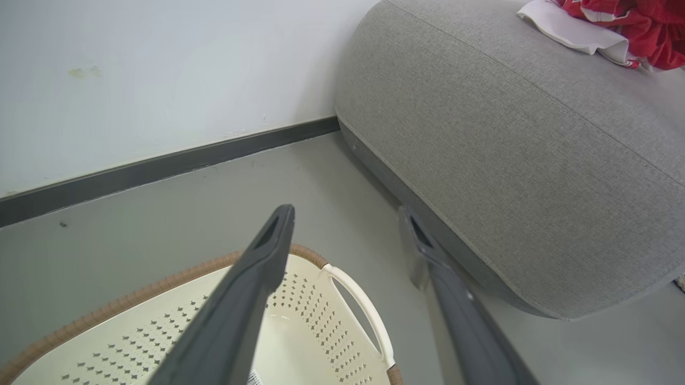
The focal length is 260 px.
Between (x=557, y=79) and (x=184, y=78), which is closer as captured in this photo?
(x=557, y=79)

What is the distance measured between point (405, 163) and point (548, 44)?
0.239 metres

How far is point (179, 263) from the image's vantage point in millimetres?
384

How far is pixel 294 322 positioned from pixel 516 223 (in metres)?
0.325

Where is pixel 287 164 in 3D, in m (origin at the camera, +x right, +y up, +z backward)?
(-0.120, 0.085, -0.558)

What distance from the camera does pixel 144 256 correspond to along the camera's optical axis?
0.379 metres

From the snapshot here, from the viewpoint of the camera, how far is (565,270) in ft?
0.988

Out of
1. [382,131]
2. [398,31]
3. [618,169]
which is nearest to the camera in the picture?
[618,169]

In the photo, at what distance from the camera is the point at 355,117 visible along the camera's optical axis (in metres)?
0.481

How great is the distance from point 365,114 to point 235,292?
437mm

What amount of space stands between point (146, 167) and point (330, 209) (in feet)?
1.090

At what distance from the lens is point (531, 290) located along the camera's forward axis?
1.124 feet

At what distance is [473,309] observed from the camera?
7.0 cm

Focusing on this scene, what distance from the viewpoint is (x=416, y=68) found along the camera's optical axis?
1.189 ft

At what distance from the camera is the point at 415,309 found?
1.410 ft

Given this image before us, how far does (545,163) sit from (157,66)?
0.511 metres

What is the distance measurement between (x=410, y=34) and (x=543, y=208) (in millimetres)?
292

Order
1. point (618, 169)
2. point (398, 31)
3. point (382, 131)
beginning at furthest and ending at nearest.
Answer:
point (382, 131), point (398, 31), point (618, 169)

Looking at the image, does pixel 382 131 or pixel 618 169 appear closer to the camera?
pixel 618 169

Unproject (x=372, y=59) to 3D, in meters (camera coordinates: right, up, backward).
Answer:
(0.047, 0.232, -0.410)

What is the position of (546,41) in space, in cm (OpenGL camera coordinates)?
(26.5, 21.3, -32.3)

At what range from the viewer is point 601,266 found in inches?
10.80

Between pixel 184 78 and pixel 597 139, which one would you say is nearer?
pixel 597 139
